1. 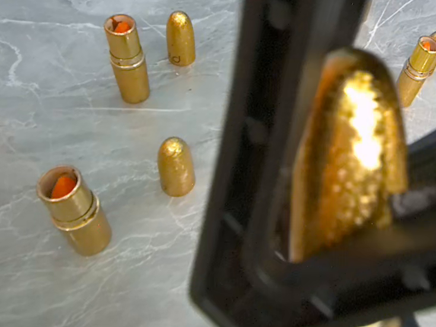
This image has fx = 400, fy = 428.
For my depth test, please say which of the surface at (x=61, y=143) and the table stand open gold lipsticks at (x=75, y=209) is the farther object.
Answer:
the surface at (x=61, y=143)
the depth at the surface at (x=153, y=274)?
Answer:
0.244 meters
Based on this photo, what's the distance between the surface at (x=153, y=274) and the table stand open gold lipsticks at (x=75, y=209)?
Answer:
0.058 meters
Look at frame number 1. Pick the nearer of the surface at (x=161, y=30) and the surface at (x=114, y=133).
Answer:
the surface at (x=114, y=133)
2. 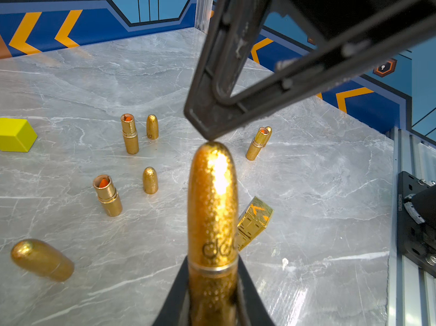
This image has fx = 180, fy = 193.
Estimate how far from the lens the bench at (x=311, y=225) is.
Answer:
0.276 meters
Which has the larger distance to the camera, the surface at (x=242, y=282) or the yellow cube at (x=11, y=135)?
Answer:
the yellow cube at (x=11, y=135)
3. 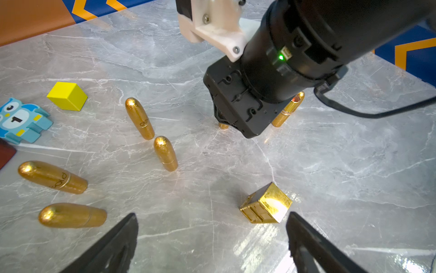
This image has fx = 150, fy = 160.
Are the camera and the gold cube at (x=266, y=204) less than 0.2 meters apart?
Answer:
yes
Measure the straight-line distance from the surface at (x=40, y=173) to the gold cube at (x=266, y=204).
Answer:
0.206 meters
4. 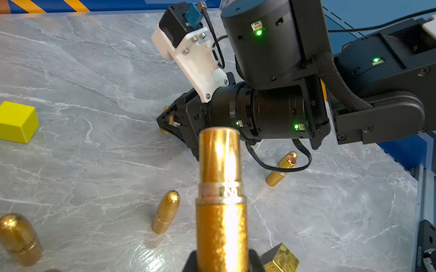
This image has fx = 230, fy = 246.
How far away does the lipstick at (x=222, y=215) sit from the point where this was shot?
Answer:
0.073 meters
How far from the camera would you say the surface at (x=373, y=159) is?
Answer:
0.507 meters
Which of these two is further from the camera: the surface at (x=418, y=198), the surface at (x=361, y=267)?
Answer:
the surface at (x=418, y=198)
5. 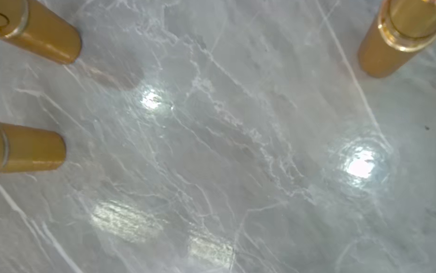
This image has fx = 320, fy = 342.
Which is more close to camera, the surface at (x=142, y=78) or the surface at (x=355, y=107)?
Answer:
the surface at (x=355, y=107)
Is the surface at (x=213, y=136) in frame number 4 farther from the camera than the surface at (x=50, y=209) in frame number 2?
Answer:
no
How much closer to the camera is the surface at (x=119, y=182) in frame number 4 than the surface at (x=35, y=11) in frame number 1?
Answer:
0.062 meters
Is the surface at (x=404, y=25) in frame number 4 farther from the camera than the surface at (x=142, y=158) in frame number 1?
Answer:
no
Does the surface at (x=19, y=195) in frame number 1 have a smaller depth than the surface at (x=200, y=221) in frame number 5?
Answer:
no
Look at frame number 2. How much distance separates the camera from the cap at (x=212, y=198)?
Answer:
0.063 meters
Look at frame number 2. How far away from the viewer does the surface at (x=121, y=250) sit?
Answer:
0.200 meters
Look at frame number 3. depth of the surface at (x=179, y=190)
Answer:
0.201 meters
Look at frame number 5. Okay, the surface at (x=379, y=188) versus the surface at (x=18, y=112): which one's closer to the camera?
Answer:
the surface at (x=379, y=188)
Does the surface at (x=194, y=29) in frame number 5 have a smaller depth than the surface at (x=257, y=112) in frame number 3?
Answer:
no
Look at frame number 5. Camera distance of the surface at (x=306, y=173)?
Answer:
0.136 meters
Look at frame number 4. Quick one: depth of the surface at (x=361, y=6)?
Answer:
0.543 meters
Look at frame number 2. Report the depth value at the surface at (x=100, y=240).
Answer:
0.200 meters
